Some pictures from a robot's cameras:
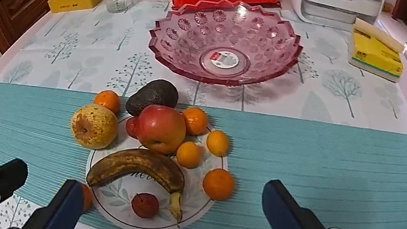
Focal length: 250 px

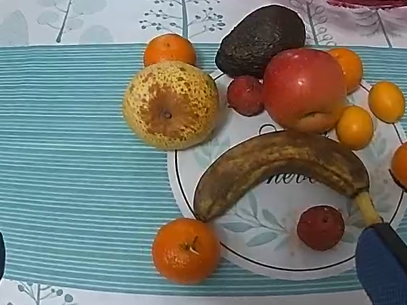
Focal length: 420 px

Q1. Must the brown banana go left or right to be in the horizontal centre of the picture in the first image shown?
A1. right

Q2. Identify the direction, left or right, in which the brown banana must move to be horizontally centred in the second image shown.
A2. left

